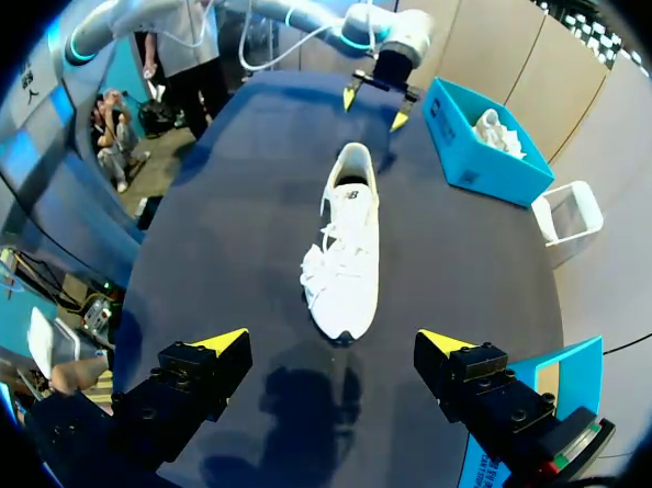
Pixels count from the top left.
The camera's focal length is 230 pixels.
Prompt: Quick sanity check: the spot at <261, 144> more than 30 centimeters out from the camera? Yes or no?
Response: yes

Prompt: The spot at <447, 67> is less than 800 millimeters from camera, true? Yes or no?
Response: no

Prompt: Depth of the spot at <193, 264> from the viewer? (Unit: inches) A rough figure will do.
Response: It's 14 inches away.

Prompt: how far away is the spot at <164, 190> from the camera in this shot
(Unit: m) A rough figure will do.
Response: Approximately 1.39 meters.

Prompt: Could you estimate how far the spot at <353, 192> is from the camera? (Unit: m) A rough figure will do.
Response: 0.31 meters, roughly.

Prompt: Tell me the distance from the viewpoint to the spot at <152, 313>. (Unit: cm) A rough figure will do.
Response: It's 31 centimeters away.

